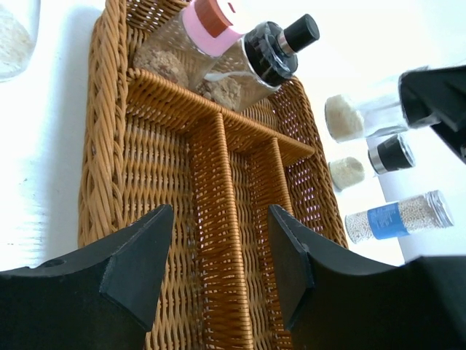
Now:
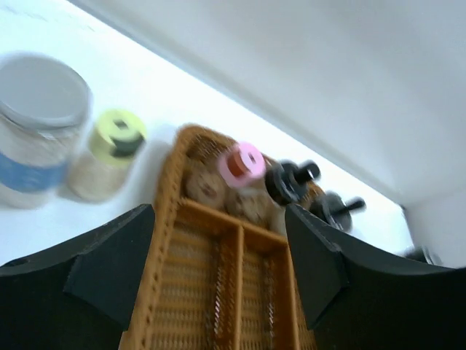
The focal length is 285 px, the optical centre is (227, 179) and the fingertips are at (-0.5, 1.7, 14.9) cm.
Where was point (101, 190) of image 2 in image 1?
out of view
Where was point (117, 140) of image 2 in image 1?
out of view
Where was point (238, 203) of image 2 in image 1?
[206, 90]
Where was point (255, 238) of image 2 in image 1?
[236, 130]
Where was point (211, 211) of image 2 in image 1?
[179, 90]
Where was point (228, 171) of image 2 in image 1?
[200, 28]
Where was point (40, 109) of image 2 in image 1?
out of view
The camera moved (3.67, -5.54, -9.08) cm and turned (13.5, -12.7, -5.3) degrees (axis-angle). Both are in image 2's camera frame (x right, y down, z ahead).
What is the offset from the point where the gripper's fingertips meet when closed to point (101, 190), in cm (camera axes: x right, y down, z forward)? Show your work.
Match in image 1: out of view, so can't triangulate
Estimated depth ≈ 30.1 cm
Right of the camera = (x - centre x) · depth / focal length = (101 - 227) · 30.1 / 285 = -13.3 cm
Down from the camera = (y - centre y) · depth / focal length = (190 - 179) · 30.1 / 285 = 1.2 cm
Offset = (right, down, depth) - fingertips = (-13.3, 1.2, 30.1) - (-0.5, 1.7, 14.9) = (-12.8, -0.5, 15.2) cm
Between the fingers? no
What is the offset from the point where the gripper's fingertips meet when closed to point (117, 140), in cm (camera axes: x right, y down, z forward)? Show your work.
Match in image 1: out of view, so can't triangulate
Estimated depth ≈ 25.1 cm
Right of the camera = (x - centre x) · depth / focal length = (117 - 227) · 25.1 / 285 = -9.7 cm
Down from the camera = (y - centre y) · depth / focal length = (140 - 179) · 25.1 / 285 = -3.4 cm
Offset = (right, down, depth) - fingertips = (-9.7, -3.4, 25.1) - (-0.5, 1.7, 14.9) = (-9.2, -5.1, 10.2) cm
Between the fingers? no
